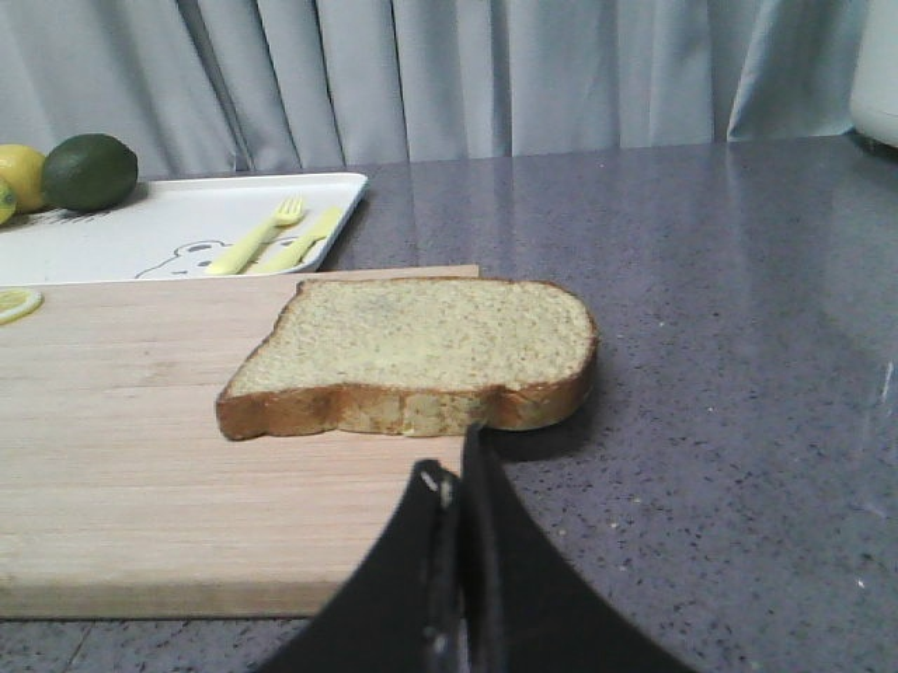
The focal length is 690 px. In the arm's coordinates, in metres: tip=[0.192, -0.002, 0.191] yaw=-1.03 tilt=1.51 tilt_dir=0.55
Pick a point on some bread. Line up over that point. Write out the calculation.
Bread: at (397, 356)
Where the gripper would land: below the image
Gap right in the image: about -0.028 m
Gap up in the image: about 0.151 m
Image right, in the arm's axes = (cos(yaw), sin(yaw)) = (cos(-1.03), sin(-1.03)) = (0.515, -0.857)
Image up, in the arm's axes = (-sin(yaw), cos(yaw)) = (0.857, 0.515)
Move = gap right * image right + gap up * image up = -0.028 * (0.515, -0.857) + 0.151 * (0.857, 0.515) = (0.115, 0.102) m
New position = tip + move = (0.192, -0.002) + (0.115, 0.102) = (0.307, 0.100) m
Distance to move = sqrt(0.115^2 + 0.102^2) = 0.154 m
Lined up already (within 0.02 m)? 0.154 >= 0.02, so no
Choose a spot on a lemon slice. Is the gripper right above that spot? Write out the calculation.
Lemon slice: at (20, 307)
Where the gripper would land: below the image
Gap right in the image: about -0.247 m
Gap up in the image: about 0.261 m
Image right, in the arm's axes = (cos(yaw), sin(yaw)) = (cos(-1.03), sin(-1.03)) = (0.515, -0.857)
Image up, in the arm's axes = (-sin(yaw), cos(yaw)) = (0.857, 0.515)
Move = gap right * image right + gap up * image up = -0.247 * (0.515, -0.857) + 0.261 * (0.857, 0.515) = (0.096, 0.346) m
New position = tip + move = (0.192, -0.002) + (0.096, 0.346) = (0.288, 0.344) m
Distance to move = sqrt(0.096^2 + 0.346^2) = 0.359 m
Lined up (within 0.02 m)? 0.359 >= 0.02, so no
